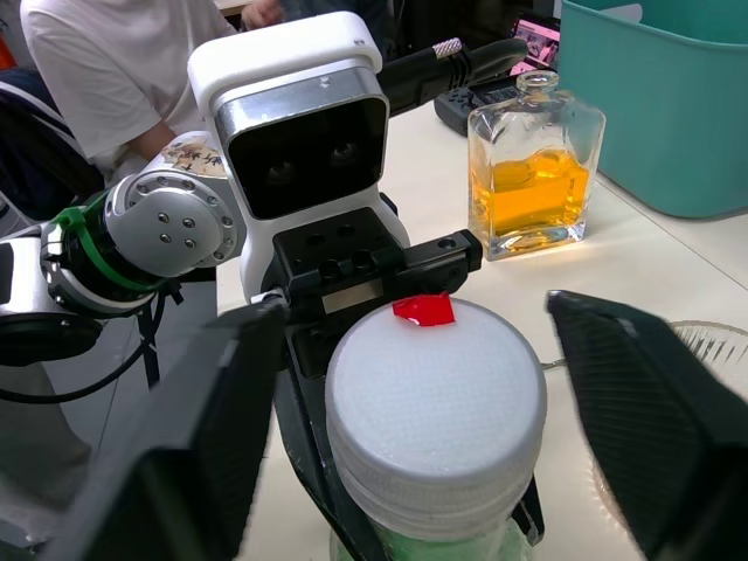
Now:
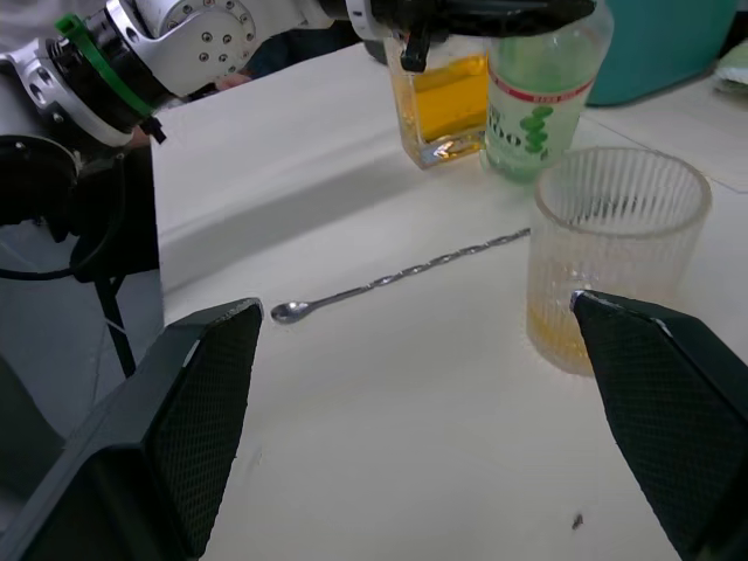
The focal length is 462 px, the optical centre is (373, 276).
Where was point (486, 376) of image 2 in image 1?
[549, 517]
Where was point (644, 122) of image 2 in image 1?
[718, 241]
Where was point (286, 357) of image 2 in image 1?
hidden
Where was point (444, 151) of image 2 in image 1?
[511, 245]
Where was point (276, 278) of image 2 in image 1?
hidden
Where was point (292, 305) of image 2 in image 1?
hidden
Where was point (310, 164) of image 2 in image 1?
hidden
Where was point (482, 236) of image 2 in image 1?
[547, 349]
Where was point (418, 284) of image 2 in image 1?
hidden
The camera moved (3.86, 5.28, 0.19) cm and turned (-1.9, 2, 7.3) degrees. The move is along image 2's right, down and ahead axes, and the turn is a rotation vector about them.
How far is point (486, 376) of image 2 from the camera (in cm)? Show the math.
Same point in image 1: (549, 517)
Lens distortion: small
Corrected for the turn = (549, 517) rotated by (1.9, -2, -7.3) degrees = (555, 472)
Disparity in y = 472 - 376 = 96 px
Pixels from centre = 472 - 276 = 196 px
Depth = (focal length * move down - pixels from centre * move ahead) / disparity = (462 * 5.28 - 196 * 0.19) / 96 = (2439.36 - 37.24) / 96 = 2402.12 / 96 = 25.0 cm
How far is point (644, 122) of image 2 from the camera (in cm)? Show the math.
Same point in image 1: (718, 241)
Lens distortion: small
Corrected for the turn = (718, 241) rotated by (1.9, -2, -7.3) degrees = (687, 185)
Disparity in y = 185 - 122 = 63 px
Pixels from centre = 185 - 276 = -91 px
Depth = (focal length * move down - pixels from centre * move ahead) / disparity = (462 * 5.28 - (-91) * 0.19) / 63 = (2439.36 - (-17.29)) / 63 = 2456.65 / 63 = 39.0 cm
